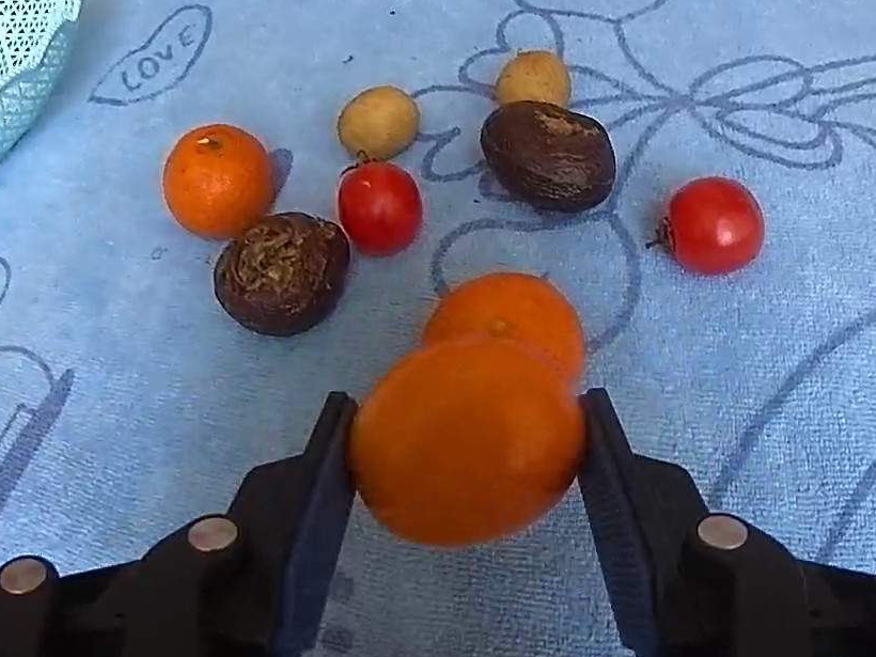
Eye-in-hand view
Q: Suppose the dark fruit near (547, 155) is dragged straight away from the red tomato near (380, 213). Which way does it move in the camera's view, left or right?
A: right
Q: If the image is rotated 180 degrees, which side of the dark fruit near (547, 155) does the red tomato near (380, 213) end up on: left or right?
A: right
